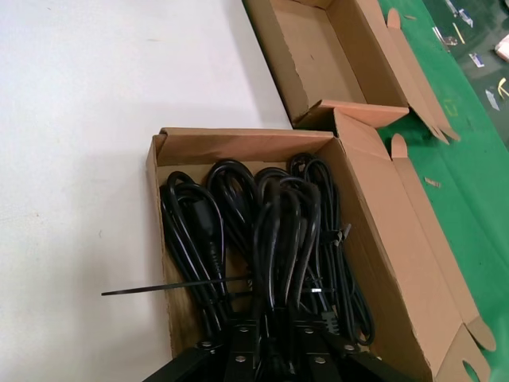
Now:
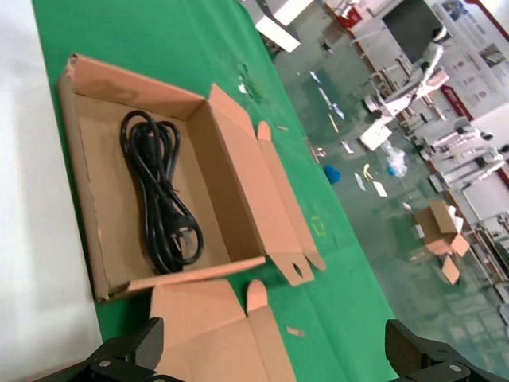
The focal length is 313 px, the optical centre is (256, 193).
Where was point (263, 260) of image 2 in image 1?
[407, 111]
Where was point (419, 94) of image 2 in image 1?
out of view
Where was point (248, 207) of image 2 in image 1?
[391, 70]
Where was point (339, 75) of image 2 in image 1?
out of view
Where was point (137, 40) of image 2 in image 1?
out of view
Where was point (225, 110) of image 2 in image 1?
out of view
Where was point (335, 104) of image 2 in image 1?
[461, 10]
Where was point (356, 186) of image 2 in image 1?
[487, 106]
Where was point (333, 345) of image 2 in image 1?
[468, 202]
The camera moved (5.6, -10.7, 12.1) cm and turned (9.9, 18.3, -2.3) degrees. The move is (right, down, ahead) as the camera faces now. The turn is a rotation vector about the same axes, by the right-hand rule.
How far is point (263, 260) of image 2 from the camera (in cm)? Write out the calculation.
In image 1: (407, 111)
Lens distortion: small
Without the rotation = (407, 111) rotated by (-9.9, -18.3, 2.3) degrees = (296, 175)
Disparity in y = 175 − 260 = -85 px
Pixels from centre = 175 − 193 = -18 px
Depth = (focal length × move down − pixels from centre × move ahead) ÷ disparity = (313 × (-10.7) − (-18) × 12.1) ÷ (-85) = (-3349.1 − (-217.8)) ÷ (-85) = -3131.3 ÷ (-85) = 36.8 cm
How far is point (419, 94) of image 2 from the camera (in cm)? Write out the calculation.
In image 1: out of view, so can't triangulate
Estimated depth ≈ 492.4 cm
